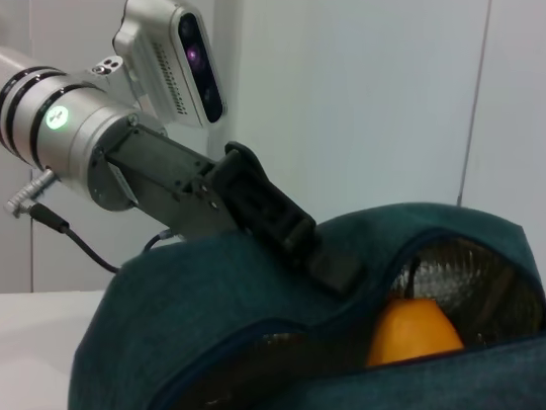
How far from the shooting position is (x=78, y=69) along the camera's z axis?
49.60 inches

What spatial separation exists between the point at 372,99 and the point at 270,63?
1.098ft

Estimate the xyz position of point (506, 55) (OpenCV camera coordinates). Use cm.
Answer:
(20.1, -12.9, 53.4)

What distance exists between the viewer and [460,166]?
23.09 inches

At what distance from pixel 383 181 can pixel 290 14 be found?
37.0 cm

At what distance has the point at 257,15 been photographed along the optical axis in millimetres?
1070

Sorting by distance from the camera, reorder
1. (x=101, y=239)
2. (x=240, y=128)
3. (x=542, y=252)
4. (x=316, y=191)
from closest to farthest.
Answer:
(x=542, y=252), (x=316, y=191), (x=240, y=128), (x=101, y=239)

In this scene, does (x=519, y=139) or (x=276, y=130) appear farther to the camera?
(x=276, y=130)

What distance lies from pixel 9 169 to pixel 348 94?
87.2 cm

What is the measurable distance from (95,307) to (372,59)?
0.423 m

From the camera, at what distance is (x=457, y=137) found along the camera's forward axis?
0.590 m

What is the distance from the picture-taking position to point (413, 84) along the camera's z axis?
2.141 ft

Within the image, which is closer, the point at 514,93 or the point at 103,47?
the point at 514,93

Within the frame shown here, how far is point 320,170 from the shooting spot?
33.29 inches

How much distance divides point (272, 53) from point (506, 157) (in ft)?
1.829

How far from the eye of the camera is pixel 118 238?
55.15 inches

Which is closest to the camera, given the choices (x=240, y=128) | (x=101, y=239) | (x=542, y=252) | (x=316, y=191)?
(x=542, y=252)

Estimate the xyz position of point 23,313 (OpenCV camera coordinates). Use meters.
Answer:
(-0.256, 0.111, 0.635)

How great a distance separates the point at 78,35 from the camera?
124.8cm

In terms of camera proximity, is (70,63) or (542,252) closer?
(542,252)

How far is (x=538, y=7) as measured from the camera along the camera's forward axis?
19.76 inches

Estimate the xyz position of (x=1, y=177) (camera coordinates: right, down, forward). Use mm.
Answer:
(-586, -59, 1343)

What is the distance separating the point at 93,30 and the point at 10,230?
48.1 cm
